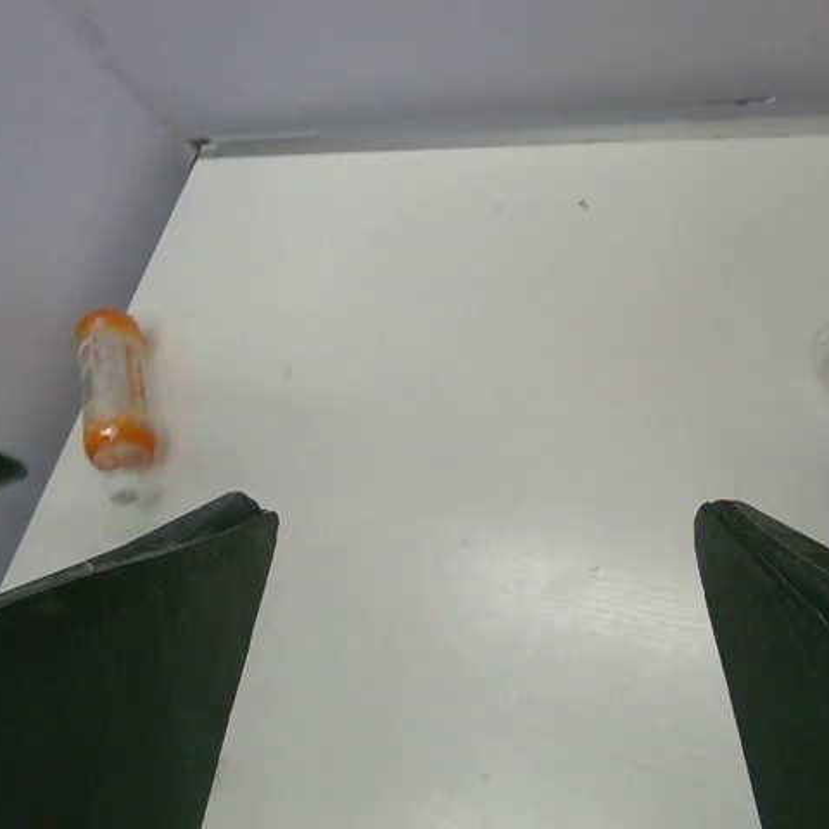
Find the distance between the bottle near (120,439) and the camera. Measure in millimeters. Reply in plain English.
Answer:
Maybe 712 millimetres.
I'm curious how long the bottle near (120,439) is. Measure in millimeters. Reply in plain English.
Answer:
close to 207 millimetres
